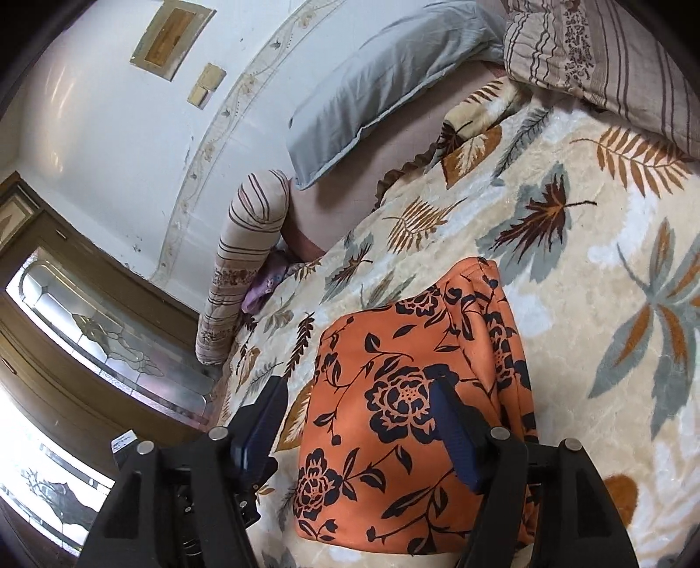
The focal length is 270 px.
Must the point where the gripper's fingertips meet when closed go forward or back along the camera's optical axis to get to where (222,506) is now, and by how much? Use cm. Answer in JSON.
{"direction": "back", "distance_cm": 8.4}

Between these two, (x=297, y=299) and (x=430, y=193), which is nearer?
(x=430, y=193)

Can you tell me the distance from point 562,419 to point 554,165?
28.1cm

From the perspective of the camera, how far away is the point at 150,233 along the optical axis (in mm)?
1022

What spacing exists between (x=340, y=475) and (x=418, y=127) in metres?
0.586

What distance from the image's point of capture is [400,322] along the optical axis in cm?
26.5

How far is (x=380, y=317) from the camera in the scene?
290 millimetres

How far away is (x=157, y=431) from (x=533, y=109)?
1.593 m

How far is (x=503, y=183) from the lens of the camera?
0.927 feet

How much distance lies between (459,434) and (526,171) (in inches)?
13.26

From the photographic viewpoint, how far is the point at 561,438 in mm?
125

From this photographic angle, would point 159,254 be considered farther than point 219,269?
Yes

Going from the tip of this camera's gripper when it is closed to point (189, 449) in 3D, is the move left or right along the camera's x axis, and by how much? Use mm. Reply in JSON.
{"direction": "left", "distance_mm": 54}

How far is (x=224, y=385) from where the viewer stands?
2.681 ft

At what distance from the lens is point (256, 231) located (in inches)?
23.15

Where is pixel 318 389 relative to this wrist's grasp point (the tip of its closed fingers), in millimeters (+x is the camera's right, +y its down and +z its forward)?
(-40, 52, 149)

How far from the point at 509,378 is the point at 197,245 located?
129.4 centimetres

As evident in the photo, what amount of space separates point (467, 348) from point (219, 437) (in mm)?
167

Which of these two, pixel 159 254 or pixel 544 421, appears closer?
pixel 544 421

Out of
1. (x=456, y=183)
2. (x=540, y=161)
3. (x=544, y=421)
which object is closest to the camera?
(x=544, y=421)

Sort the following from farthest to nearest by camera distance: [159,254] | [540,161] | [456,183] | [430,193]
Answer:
1. [159,254]
2. [430,193]
3. [456,183]
4. [540,161]

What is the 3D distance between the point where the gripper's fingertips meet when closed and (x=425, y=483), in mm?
88

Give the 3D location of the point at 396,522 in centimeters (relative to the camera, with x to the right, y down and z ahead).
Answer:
(2.6, 13.4, 12.7)

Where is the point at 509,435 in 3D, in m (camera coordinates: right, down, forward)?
(0.051, 0.042, 0.071)

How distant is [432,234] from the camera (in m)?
0.365

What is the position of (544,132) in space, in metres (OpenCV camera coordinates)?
(0.271, -0.251, 0.249)

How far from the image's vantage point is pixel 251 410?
88 millimetres
